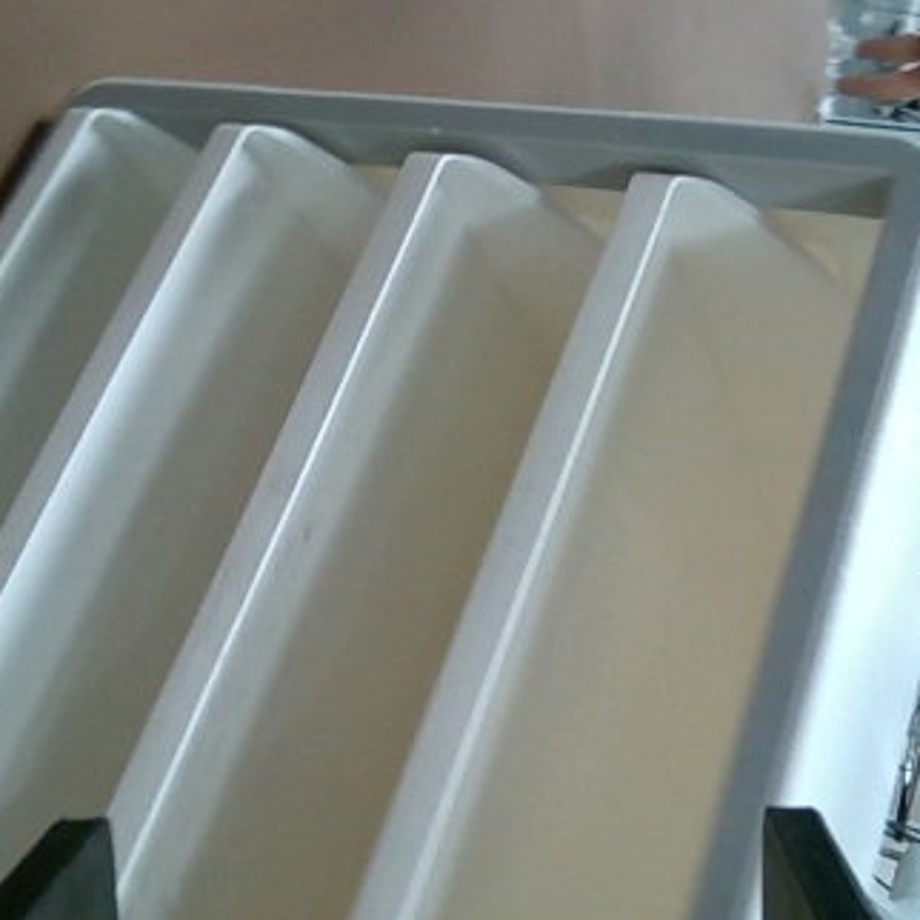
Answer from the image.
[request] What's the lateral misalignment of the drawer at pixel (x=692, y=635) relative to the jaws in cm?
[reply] 5.1 cm to the right
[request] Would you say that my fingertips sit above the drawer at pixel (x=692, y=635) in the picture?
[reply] no
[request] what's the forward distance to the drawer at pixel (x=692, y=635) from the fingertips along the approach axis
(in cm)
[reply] 9.3 cm
